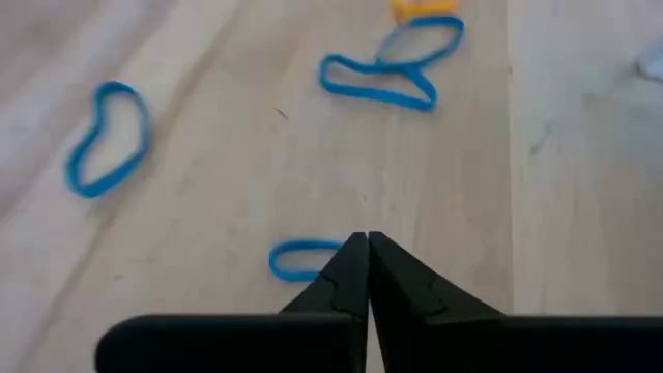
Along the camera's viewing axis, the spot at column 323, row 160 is 180 mm out.
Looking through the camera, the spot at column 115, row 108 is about 189 mm away.
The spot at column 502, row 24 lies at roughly 242 mm from the camera.
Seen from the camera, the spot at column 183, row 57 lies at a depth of 210 mm.
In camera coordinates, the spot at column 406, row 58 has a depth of 219 mm.
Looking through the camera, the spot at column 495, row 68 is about 219 mm away.
